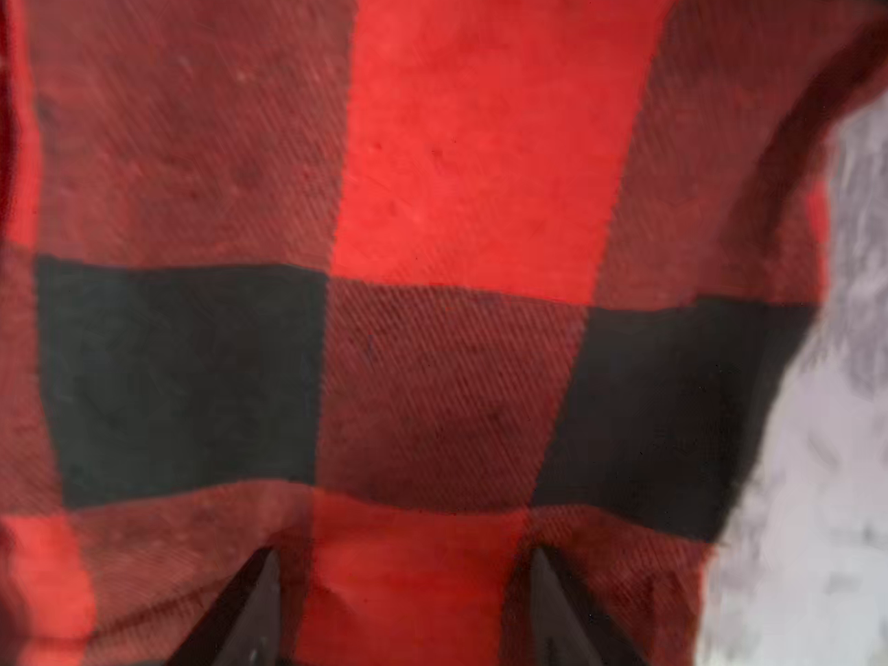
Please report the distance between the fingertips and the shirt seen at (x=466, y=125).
8.3 centimeters
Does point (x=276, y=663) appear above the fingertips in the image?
no
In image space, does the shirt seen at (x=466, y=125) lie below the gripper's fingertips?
no
